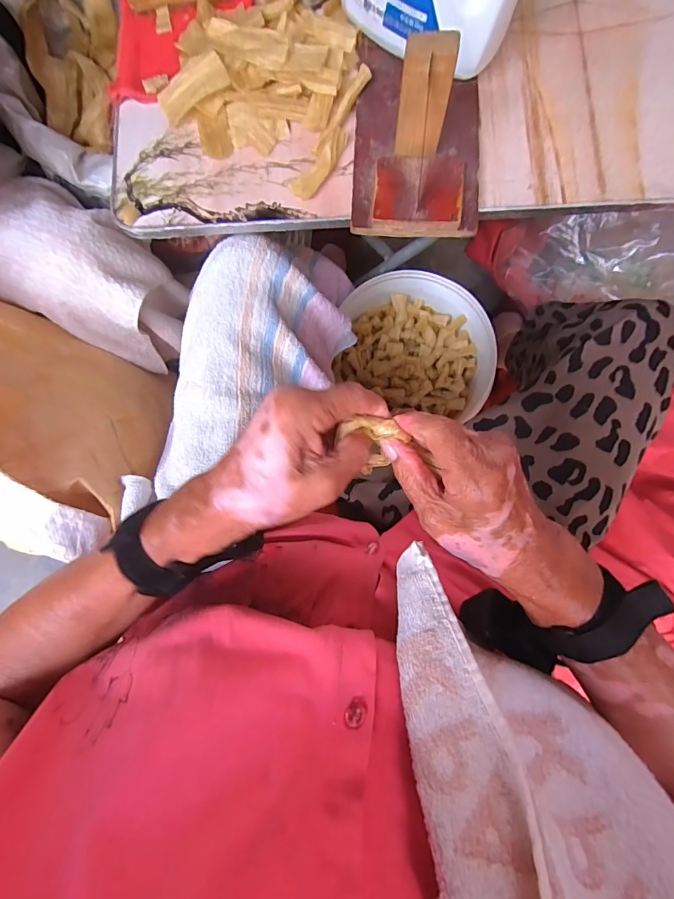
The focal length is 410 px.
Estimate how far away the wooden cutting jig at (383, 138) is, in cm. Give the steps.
Edges: (365, 37), (358, 234)
Real size ≈ 17.0 cm
Apparent size = sqrt((365 - 358)^2 + (234 - 37)^2) = 197 px
Depth = focal length * real size / apparent size = 410 * 17.0 / 197 = 35.4 cm
